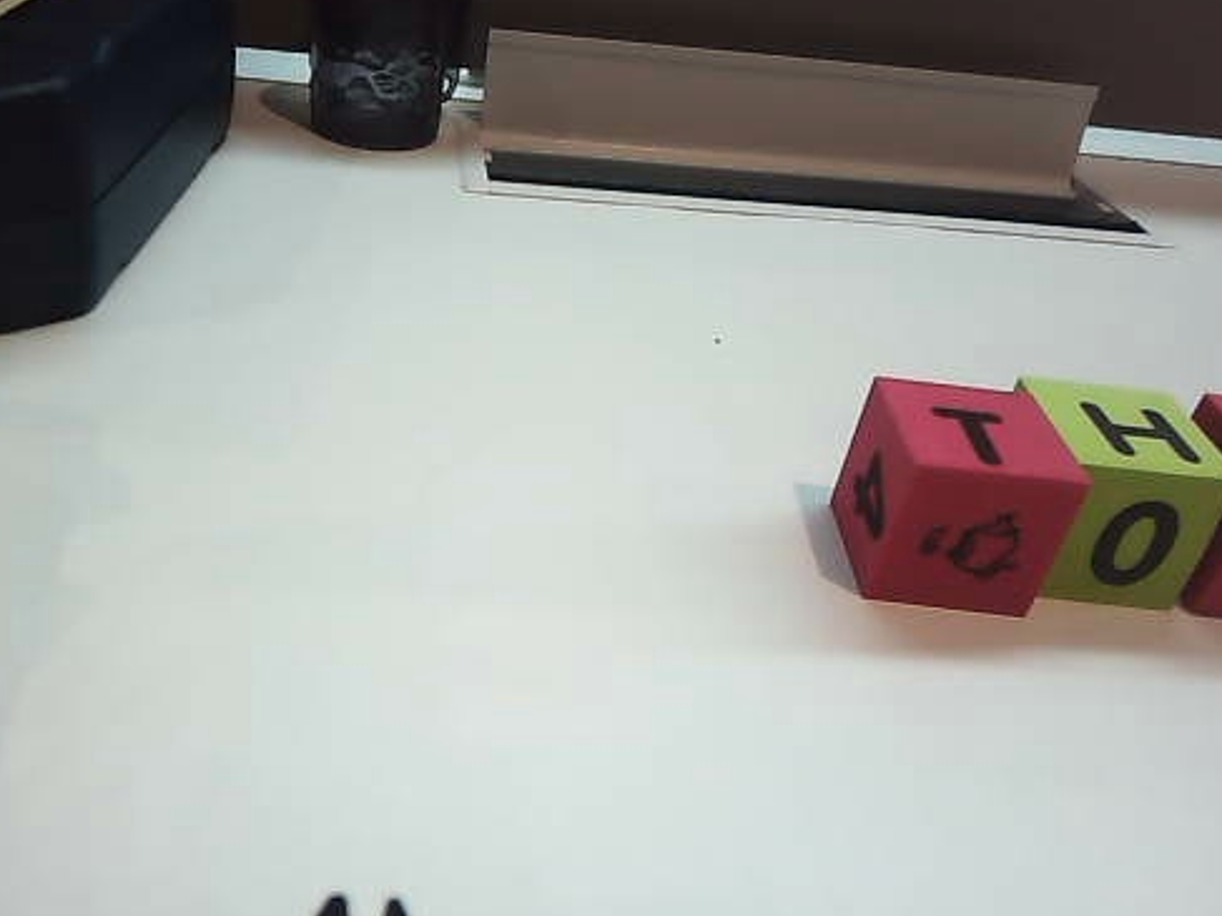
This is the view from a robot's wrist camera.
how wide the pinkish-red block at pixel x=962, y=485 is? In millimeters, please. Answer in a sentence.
The pinkish-red block at pixel x=962, y=485 has a width of 71 mm.
